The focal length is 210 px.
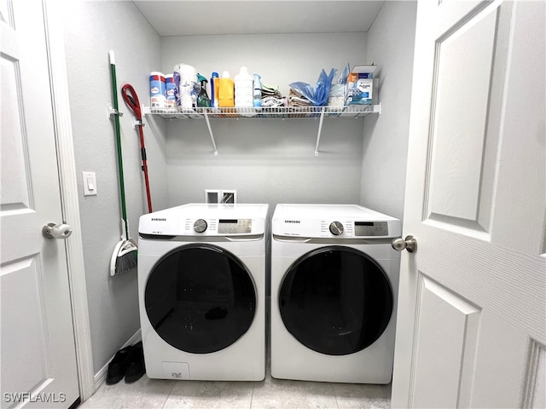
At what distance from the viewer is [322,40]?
5.67 ft

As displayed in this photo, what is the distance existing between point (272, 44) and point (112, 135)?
4.57 ft

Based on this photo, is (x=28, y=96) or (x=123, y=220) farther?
(x=123, y=220)

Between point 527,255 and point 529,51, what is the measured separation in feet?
1.32

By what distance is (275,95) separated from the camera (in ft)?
5.03

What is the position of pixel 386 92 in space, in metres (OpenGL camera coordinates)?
(0.75, 0.74, -1.41)

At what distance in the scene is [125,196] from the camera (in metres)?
1.41

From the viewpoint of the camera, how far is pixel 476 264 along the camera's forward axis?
1.76 ft

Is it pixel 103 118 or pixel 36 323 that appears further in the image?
pixel 103 118

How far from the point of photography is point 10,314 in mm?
819

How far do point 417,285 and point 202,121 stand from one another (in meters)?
1.85

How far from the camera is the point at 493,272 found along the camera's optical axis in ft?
1.61

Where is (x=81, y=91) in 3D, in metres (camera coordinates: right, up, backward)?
(-0.97, 0.57, -1.08)

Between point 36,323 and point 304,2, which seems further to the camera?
point 304,2

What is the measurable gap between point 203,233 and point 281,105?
1045 mm

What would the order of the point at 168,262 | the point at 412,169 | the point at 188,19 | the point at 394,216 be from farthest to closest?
the point at 188,19 → the point at 394,216 → the point at 168,262 → the point at 412,169

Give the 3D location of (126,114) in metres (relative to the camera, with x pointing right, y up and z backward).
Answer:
(-0.96, 0.59, -1.40)

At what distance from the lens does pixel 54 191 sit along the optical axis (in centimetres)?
96

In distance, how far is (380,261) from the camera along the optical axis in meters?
1.09

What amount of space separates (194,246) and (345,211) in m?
0.91

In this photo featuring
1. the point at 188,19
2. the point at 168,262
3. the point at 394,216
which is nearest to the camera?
the point at 168,262

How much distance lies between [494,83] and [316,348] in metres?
1.28

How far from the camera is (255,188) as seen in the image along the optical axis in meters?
1.89
